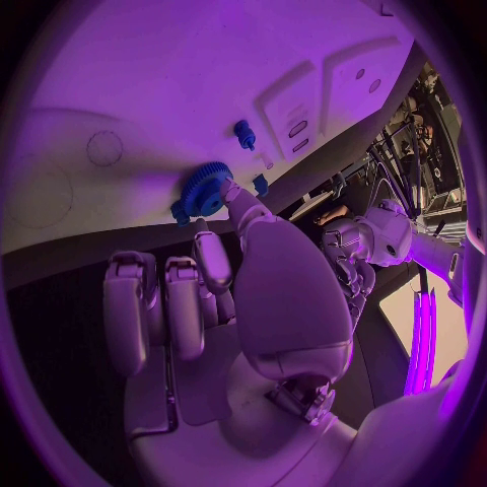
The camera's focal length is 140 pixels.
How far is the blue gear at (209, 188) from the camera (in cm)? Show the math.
Actual size ≈ 5.7 cm
Edge pixels: (186, 212), (229, 169)
Apparent size = √((229 − 186)² + (212 − 169)²) = 61 px
Distance = focal length × actual size / apparent size = 140 × 5.7 / 61 = 13.1 cm
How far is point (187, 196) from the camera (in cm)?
12.3
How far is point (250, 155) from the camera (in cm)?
14.0
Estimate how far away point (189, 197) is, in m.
0.12
